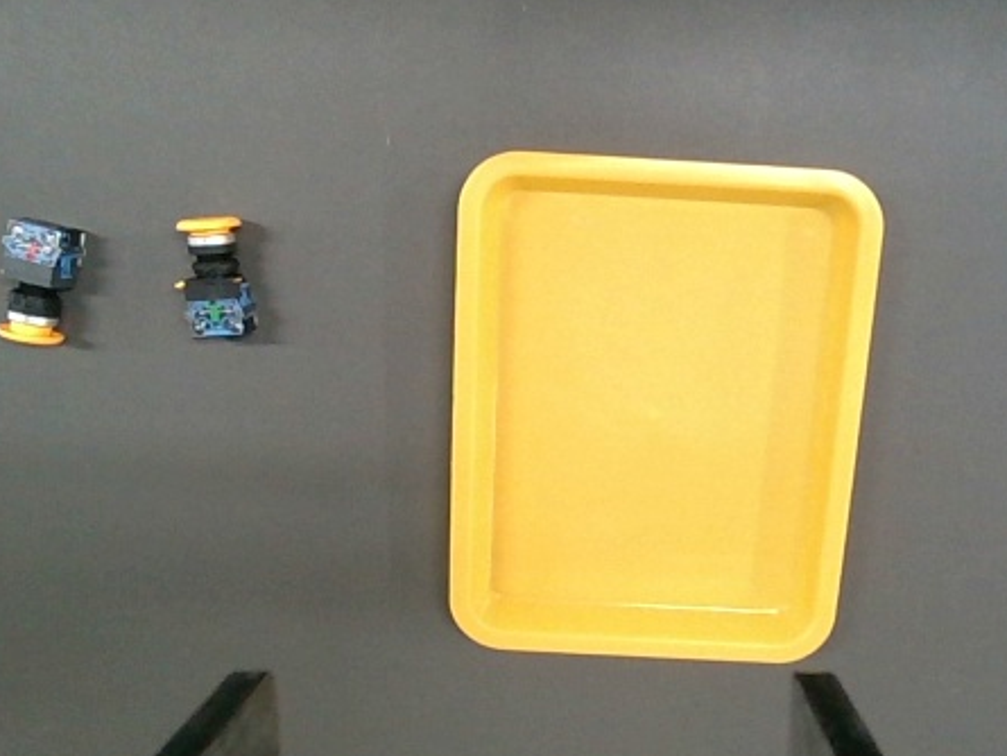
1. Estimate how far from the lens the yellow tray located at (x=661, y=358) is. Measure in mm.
Roughly 589 millimeters.
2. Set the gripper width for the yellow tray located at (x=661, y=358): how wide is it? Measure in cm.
Roughly 26.2 centimeters.
